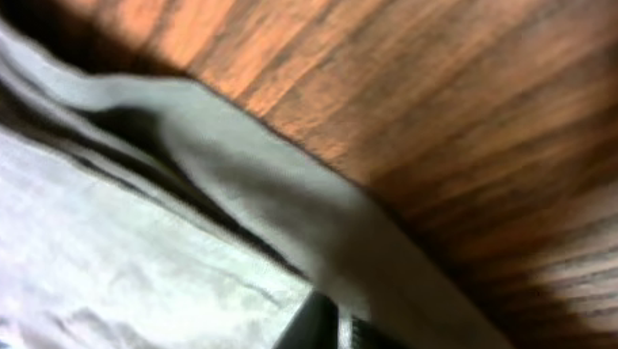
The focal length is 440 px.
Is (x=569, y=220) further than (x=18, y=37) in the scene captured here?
No

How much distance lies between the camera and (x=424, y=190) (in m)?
0.068

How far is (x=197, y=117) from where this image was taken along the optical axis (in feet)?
0.263

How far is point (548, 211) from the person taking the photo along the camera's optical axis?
59mm

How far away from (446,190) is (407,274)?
19 millimetres

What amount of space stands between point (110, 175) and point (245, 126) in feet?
0.128

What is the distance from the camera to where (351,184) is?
2.95 inches

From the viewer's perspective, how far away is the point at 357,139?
0.068 m

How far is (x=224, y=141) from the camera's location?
0.080 meters

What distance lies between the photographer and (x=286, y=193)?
3.10 inches

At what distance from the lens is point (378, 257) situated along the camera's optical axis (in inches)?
3.02

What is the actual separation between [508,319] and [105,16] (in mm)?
91

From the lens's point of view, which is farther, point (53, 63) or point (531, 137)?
point (53, 63)

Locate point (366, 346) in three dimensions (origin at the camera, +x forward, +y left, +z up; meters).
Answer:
(0.068, -0.009, -0.026)

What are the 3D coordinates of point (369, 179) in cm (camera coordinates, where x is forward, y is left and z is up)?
(7.3, -1.0, -0.1)

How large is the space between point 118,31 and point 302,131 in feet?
0.123

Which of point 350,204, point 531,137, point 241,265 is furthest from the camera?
point 241,265

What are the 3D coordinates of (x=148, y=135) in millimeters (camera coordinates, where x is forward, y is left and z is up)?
(88, 31, 8)

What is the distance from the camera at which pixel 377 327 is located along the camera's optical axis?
0.072 meters

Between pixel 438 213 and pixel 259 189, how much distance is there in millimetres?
32

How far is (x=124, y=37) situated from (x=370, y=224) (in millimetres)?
54

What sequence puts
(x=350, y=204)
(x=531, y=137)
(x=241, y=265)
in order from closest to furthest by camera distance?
(x=531, y=137)
(x=350, y=204)
(x=241, y=265)

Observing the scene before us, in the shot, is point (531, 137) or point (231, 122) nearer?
point (531, 137)
